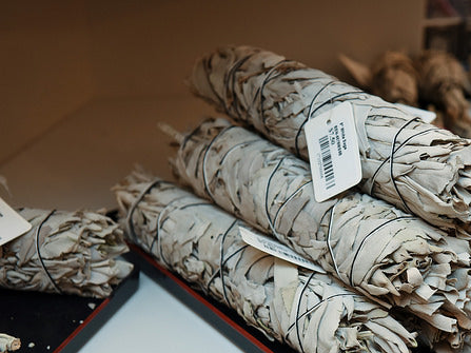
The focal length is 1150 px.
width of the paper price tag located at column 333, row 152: 0.026 metres
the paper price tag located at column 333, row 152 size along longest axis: 0.046 metres
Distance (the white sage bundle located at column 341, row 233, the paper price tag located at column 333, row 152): 0.046 metres
